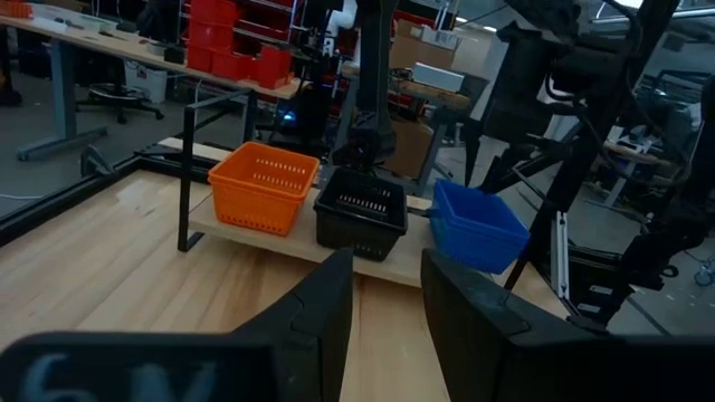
**For horizontal centring in the photo, must the orange basket at (244, 183) travel left or right?**
right

**Imagine someone sliding the orange basket at (244, 183) over to the blue basket at (480, 232). Right or left, in the image?**
right

